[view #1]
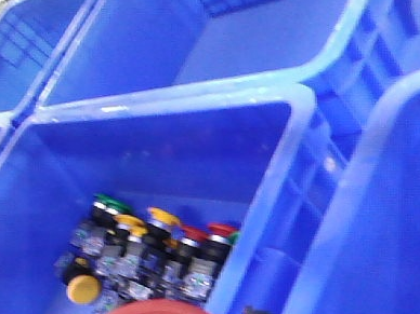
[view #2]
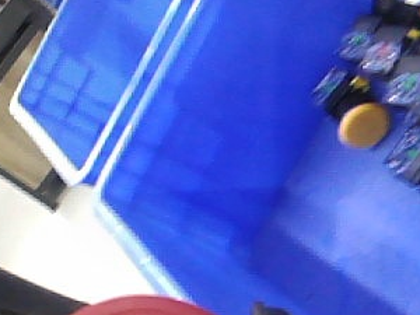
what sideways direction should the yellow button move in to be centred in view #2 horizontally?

left

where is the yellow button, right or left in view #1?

left

